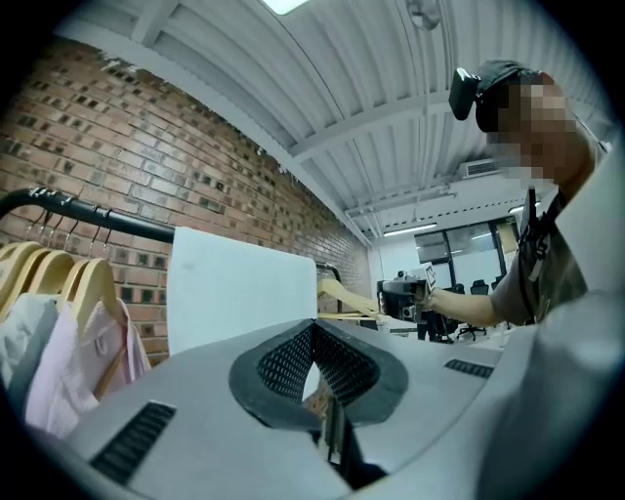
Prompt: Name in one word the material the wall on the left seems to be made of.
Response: Brick

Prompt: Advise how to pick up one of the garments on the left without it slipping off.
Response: Grip the hanger, lift gently

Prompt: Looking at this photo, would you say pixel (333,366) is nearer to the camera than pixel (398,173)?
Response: Yes

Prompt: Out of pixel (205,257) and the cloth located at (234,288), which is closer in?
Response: Pixel (205,257)

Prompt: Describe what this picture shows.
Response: A fisheye view past a grey gripper shows clothes on a rack at the left, a person in a cap wearing a head-mounted device at the right, and an office area behind.

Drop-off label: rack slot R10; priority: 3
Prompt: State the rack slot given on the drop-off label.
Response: Rack slot R10

